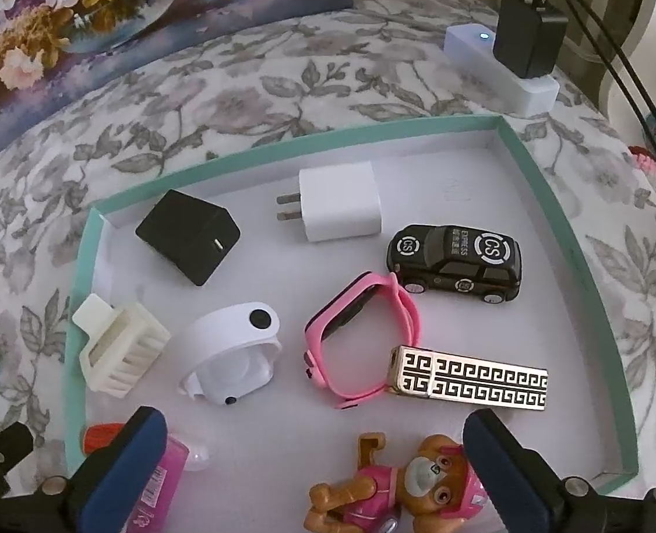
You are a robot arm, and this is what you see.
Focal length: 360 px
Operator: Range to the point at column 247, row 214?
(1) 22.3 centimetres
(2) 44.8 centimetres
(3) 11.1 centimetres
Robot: (1)
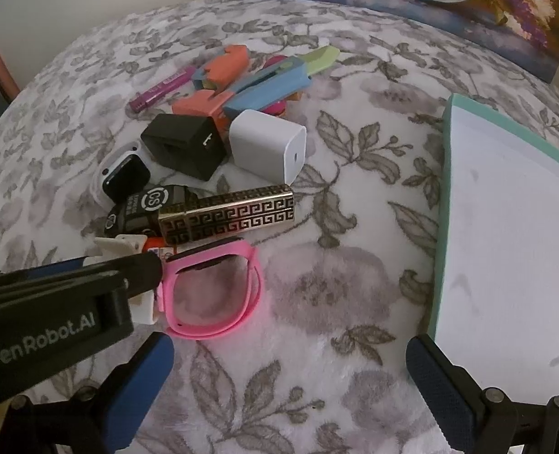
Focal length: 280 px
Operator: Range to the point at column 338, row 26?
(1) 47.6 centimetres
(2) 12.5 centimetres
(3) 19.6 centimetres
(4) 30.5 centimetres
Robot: (4)
